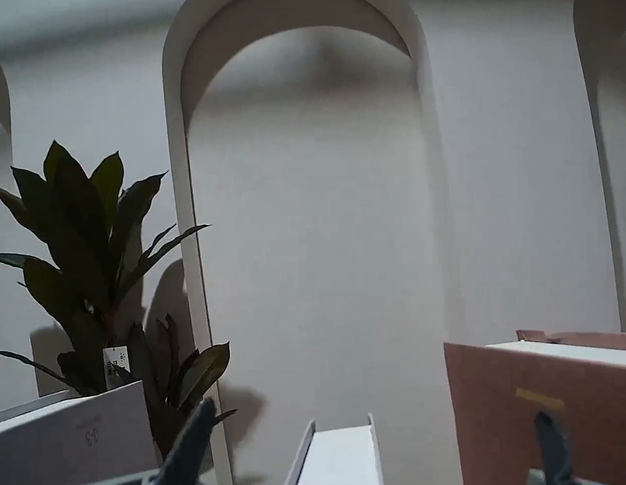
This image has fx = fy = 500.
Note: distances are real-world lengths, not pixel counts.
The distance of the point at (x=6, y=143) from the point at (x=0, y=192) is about 65.2 cm.
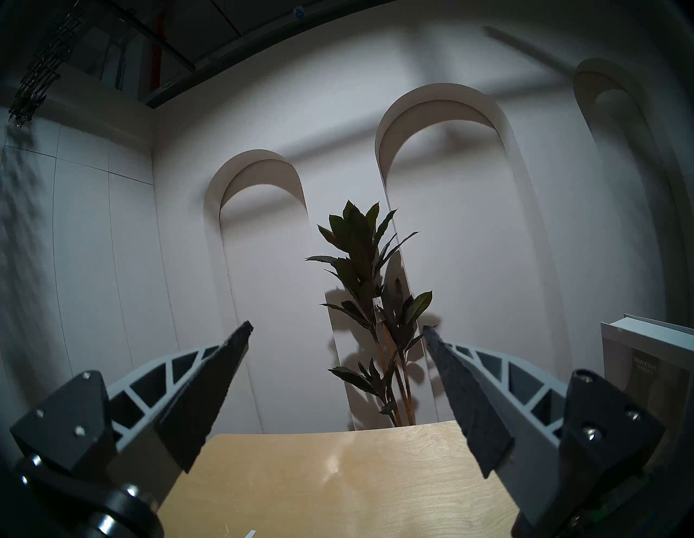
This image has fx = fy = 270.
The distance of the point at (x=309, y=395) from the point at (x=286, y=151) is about 166.3 cm.
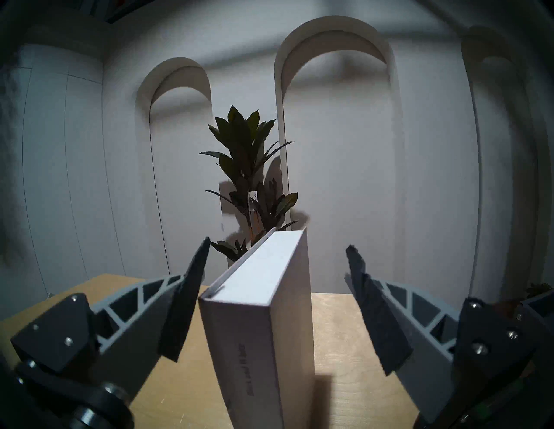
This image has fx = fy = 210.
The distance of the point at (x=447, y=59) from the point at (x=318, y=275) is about 179.9 cm.
